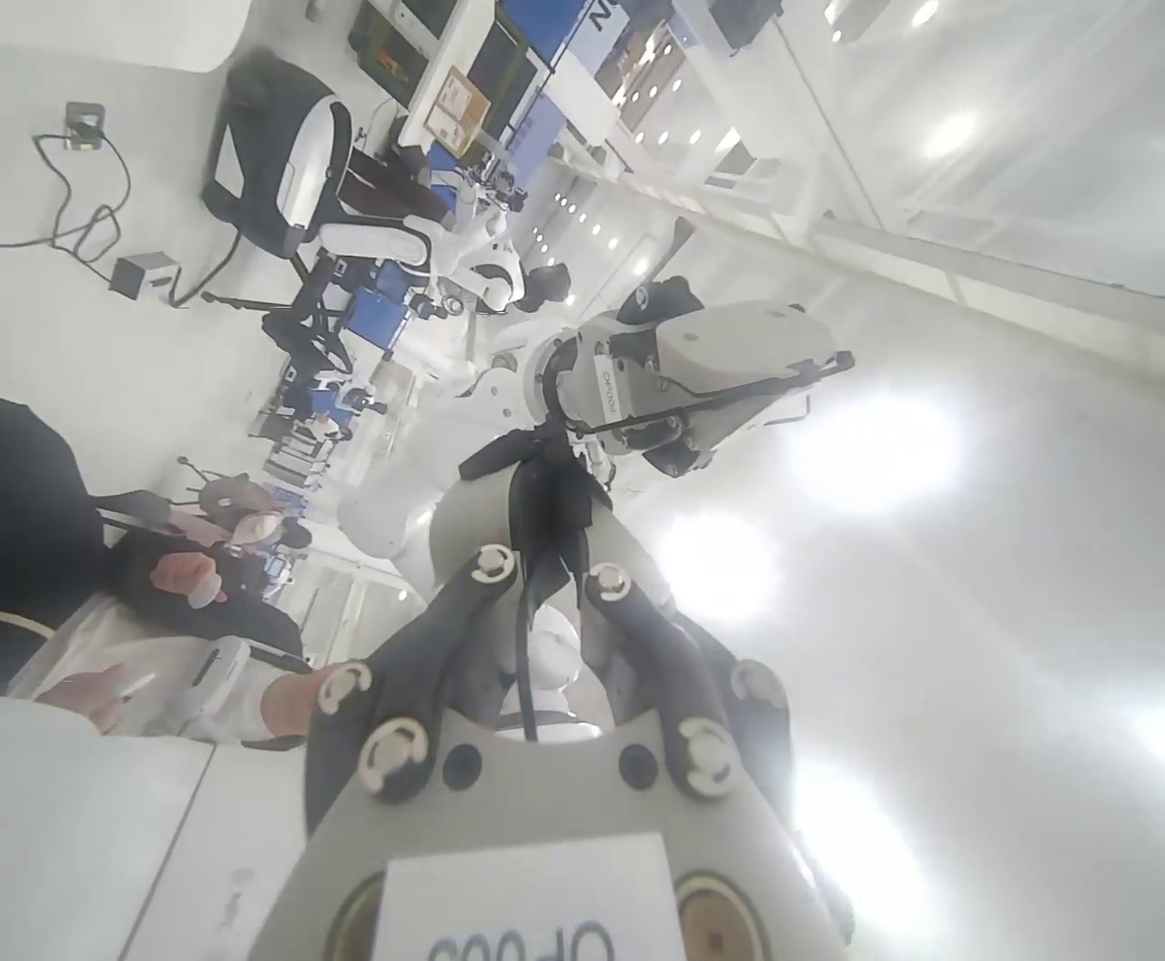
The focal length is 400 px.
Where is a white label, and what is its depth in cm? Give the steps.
Pixel: (601, 899)
Opposite edges: (382, 897), (673, 897)
Size in pixels = 673 - 382 = 291 px
Actual size ≈ 3.4 cm
Depth = focal length * actual size / size in pixels = 400 * 3.4 / 291 = 4.7 cm
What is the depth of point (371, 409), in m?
6.096
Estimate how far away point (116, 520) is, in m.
0.801
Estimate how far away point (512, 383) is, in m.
0.290
